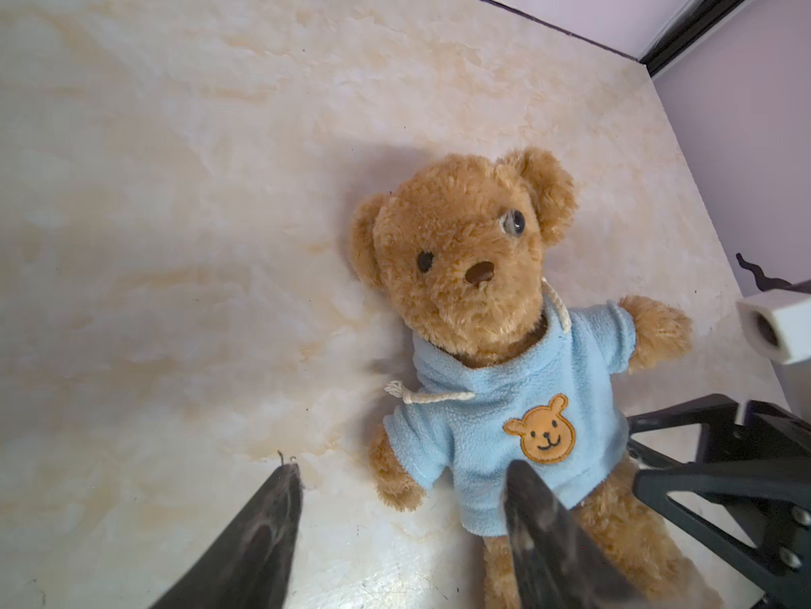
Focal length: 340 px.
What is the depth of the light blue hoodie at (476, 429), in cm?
20.7
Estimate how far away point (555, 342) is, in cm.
19.9
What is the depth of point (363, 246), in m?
0.24
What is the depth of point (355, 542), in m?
0.21
